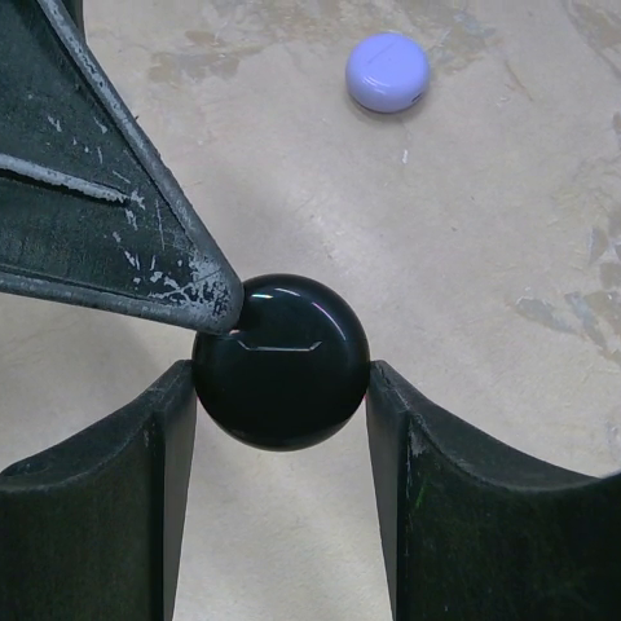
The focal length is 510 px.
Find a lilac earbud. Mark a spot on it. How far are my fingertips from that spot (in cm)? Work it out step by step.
Where the fingertips would meet: at (282, 371), depth: about 15.0 cm
Lilac earbud: at (388, 70), depth: about 29.3 cm
Forward = object depth - fingertip depth = 29.3 - 15.0 = 14.3 cm
Right of the fingertips: about 6.0 cm
Down from the fingertips: about -15.9 cm
Total distance = sqrt(forward^2 + right^2 + down^2) = sqrt(14.3^2 + 6.0^2 + (-15.9)^2) = 22.2 cm
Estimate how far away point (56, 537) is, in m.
0.058
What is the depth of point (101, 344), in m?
0.272
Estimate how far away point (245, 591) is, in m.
0.235
